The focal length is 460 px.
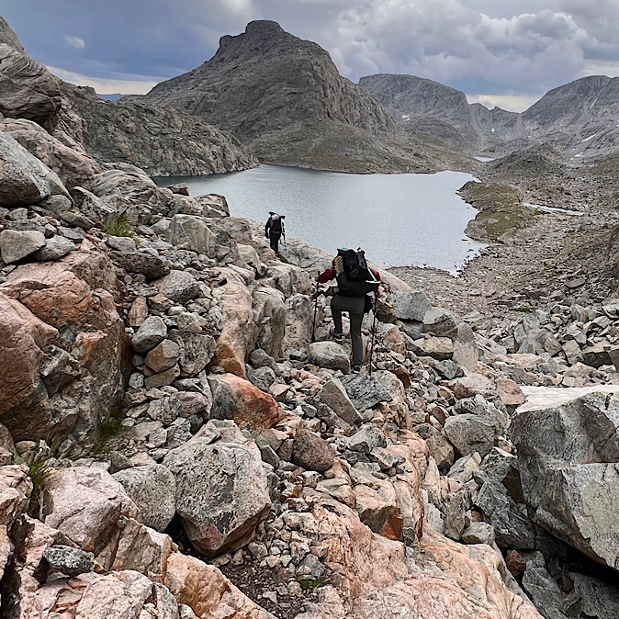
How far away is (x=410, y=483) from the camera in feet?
26.0

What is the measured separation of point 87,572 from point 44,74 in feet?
67.8

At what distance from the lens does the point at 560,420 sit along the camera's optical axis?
8.68 m

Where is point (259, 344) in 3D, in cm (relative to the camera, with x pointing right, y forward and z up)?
(-110, 1080, -79)

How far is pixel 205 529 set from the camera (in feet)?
17.9

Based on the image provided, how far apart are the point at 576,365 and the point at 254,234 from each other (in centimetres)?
1524

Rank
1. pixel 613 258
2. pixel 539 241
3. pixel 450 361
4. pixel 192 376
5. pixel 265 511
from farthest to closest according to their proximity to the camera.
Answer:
pixel 539 241, pixel 613 258, pixel 450 361, pixel 192 376, pixel 265 511

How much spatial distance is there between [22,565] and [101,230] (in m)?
7.03

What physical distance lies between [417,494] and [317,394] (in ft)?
8.73

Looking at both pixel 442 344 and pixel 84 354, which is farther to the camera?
pixel 442 344

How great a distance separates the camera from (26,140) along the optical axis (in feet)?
40.6

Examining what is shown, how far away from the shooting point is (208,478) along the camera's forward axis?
5.77 metres

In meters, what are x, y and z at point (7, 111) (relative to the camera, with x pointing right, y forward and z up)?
(-10.88, 17.35, 7.22)

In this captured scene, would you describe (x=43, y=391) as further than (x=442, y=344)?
No

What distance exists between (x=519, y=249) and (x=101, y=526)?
197 ft

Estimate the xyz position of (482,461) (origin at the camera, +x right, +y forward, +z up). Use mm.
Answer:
(4074, 10777, -3533)

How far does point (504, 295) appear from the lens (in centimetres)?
3747

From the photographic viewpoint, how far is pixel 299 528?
593 cm

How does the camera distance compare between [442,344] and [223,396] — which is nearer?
[223,396]

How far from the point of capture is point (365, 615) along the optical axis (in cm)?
514

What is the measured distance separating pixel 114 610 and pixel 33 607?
0.52m

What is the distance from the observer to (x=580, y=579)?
7871 mm

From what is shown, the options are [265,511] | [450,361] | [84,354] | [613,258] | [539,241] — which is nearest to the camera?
[265,511]
